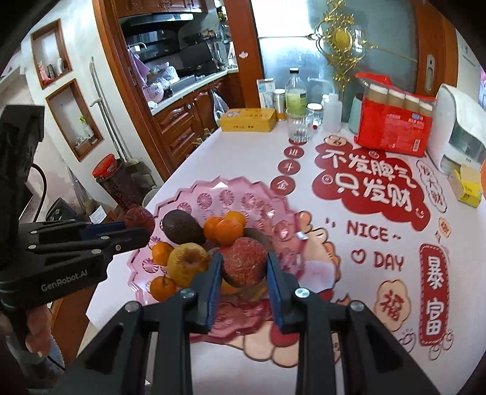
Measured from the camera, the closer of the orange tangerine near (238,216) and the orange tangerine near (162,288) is the orange tangerine near (162,288).
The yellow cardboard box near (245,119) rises five centimetres from the table.
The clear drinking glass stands seven centimetres high.
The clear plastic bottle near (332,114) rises twelve centimetres from the table.
